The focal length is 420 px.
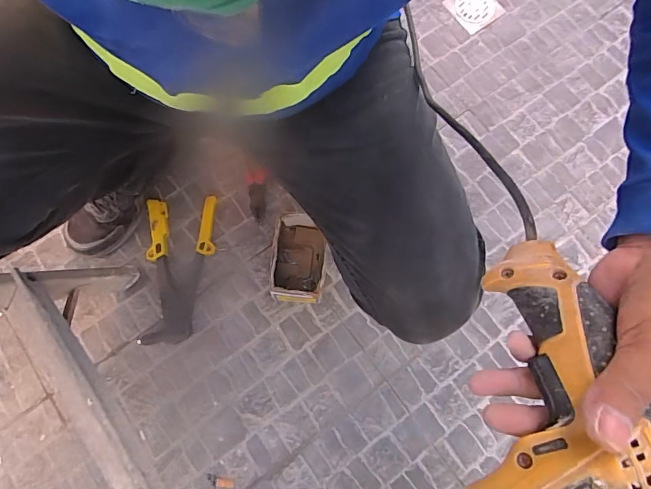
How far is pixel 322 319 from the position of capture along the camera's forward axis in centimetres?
72.0

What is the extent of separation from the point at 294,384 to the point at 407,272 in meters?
0.346

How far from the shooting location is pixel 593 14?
91.8cm

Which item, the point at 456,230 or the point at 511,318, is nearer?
the point at 456,230

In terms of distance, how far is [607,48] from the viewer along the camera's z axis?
895mm

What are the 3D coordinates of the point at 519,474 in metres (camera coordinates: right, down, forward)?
(0.095, 0.113, 0.210)

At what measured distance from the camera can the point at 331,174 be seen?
466 mm

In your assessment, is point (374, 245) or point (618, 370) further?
point (374, 245)

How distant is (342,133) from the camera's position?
0.456 metres

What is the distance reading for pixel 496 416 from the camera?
237 millimetres

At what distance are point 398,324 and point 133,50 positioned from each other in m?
0.365

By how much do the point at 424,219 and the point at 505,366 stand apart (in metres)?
0.412

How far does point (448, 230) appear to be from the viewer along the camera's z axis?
442mm

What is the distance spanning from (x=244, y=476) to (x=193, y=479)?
78 millimetres

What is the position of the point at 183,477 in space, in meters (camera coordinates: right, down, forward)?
(-0.219, 0.358, 0.640)

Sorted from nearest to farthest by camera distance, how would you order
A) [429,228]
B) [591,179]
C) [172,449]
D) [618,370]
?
[618,370]
[429,228]
[172,449]
[591,179]

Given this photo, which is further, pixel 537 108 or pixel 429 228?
pixel 537 108

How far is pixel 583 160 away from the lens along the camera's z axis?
0.824 metres

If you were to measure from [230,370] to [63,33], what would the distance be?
52.0cm

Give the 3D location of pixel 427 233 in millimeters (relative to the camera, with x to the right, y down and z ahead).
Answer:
(103, -11, 432)

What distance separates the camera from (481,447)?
2.230 ft

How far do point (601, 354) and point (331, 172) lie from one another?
1.026ft

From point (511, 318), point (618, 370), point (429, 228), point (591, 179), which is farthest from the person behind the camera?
point (591, 179)
